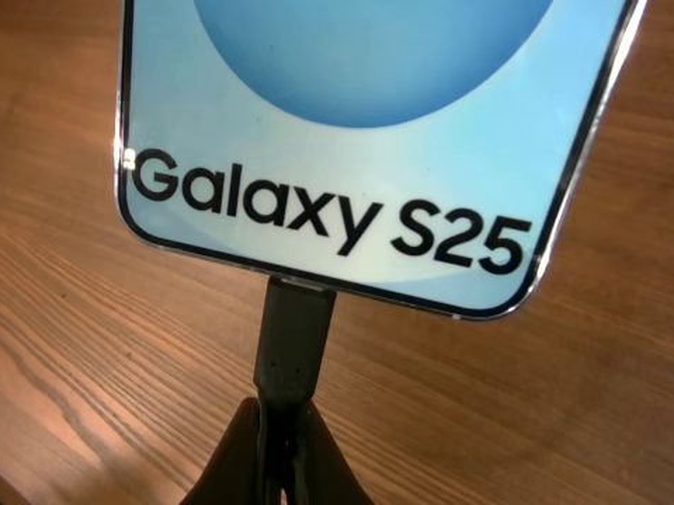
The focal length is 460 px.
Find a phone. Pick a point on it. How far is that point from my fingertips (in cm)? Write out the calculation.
Where the fingertips would meet: pixel (278, 418), depth ≈ 9.5 cm
Phone: pixel (354, 140), depth ≈ 6.6 cm
Forward = object depth - fingertip depth = 6.6 - 9.5 = -2.9 cm
Right of the fingertips ≈ 1.1 cm
Down from the fingertips ≈ -5.1 cm
Total distance = √(forward² + right² + down²) = √((-2.9)² + 1.1² + (-5.1)²) = 6.0 cm
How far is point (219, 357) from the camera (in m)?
0.38
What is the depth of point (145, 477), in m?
0.38
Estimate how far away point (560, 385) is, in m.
0.29
